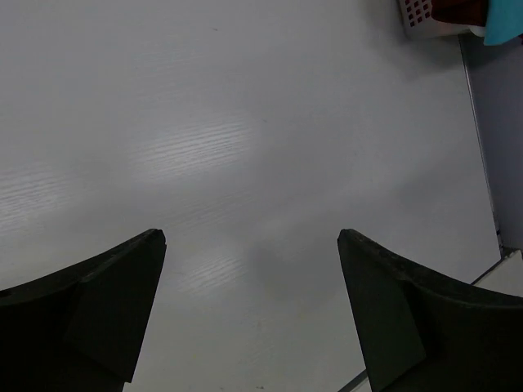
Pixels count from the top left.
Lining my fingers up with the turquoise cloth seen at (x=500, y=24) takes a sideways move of 28.4 centimeters to the right.
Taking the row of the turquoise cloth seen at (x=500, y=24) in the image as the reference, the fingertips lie below it.
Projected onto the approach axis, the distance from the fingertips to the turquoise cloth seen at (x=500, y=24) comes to 31.1 centimeters.
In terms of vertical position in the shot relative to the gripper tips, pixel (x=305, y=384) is further down.
